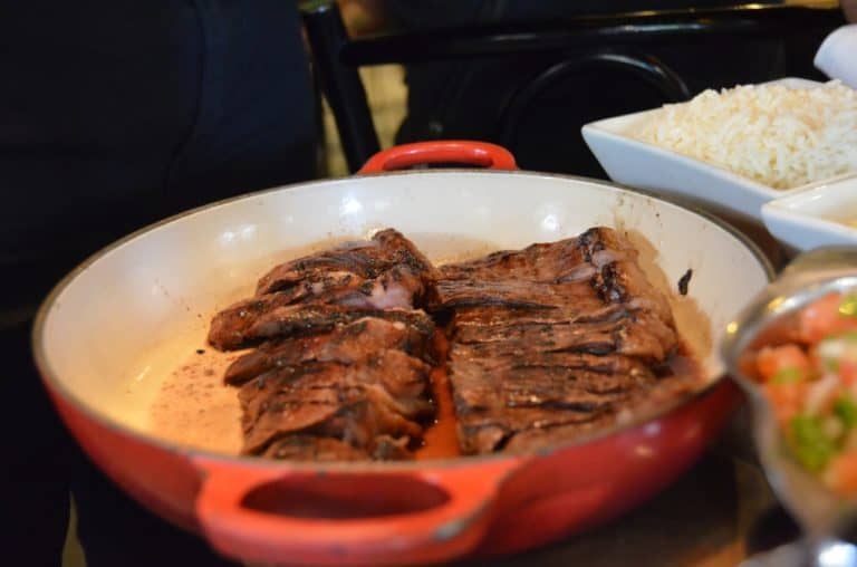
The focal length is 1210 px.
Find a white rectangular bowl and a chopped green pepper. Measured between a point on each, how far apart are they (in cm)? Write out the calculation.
White rectangular bowl: pixel (679, 167), depth ≈ 55.9 cm
Chopped green pepper: pixel (810, 442), depth ≈ 37.1 cm
Difference across the image ≈ 10.2 cm
Depth difference = 55.9 − 37.1 = 18.8 cm
Straight-line distance = √(difference across the image² + depth difference²) = √(10.2² + 18.8²) = 21.4 cm
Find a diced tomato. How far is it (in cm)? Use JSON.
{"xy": [782, 362], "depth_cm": 39.6}
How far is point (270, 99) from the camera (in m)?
0.741
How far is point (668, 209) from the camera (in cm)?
56.4
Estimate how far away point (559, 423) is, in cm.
44.7
